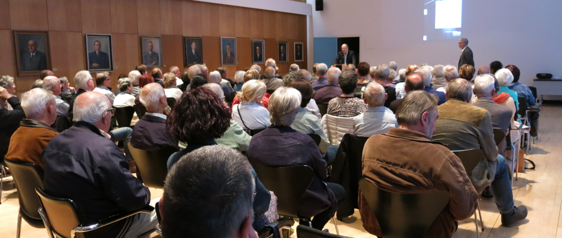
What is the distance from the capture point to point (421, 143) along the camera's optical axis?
2.31 m

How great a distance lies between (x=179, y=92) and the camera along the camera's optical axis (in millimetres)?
6406

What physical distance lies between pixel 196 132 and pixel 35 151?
4.89 feet

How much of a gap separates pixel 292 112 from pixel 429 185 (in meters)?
1.11

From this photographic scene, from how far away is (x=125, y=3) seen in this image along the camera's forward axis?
10344 mm

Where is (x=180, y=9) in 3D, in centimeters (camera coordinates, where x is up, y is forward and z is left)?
(315, 1180, 289)

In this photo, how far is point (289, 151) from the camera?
2734 millimetres

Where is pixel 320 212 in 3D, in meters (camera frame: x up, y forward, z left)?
(-0.66, 2.91, -0.28)

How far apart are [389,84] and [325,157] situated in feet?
10.5

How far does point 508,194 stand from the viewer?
3664mm

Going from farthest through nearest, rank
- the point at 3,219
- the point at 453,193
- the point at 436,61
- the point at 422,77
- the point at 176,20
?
the point at 436,61, the point at 176,20, the point at 422,77, the point at 3,219, the point at 453,193

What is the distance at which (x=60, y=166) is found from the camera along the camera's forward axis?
2.34 m

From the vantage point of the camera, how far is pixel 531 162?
5582 millimetres

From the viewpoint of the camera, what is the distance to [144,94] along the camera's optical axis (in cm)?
352

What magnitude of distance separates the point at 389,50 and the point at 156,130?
13.0m

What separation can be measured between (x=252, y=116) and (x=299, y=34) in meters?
12.9

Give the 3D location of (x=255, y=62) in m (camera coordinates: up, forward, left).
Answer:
(2.00, 14.51, 0.90)

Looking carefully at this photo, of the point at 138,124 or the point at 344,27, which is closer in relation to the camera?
the point at 138,124

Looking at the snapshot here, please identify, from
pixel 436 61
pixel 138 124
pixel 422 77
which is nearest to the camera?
pixel 138 124

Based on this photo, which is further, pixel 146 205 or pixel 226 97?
pixel 226 97

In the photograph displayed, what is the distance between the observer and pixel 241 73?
7.71 m

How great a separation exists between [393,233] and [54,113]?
273 cm

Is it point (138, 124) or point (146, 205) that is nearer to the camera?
point (146, 205)
